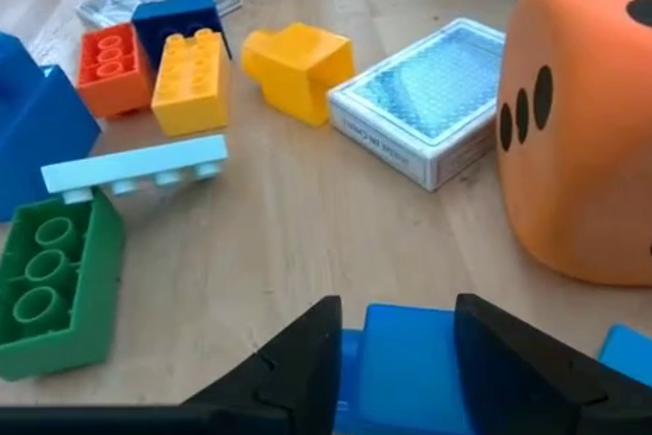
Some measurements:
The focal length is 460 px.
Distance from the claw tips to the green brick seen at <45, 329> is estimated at 11 cm.
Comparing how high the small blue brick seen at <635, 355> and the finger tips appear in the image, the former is lower.
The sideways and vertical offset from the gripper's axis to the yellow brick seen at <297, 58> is 4 cm left and 6 cm up.
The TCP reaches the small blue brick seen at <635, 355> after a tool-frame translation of 6 cm right, 1 cm down and 1 cm back.
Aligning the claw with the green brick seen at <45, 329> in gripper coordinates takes 11 cm left and 2 cm down.
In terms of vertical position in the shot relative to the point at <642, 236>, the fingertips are further down.
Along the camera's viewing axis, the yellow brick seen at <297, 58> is 20 cm out.
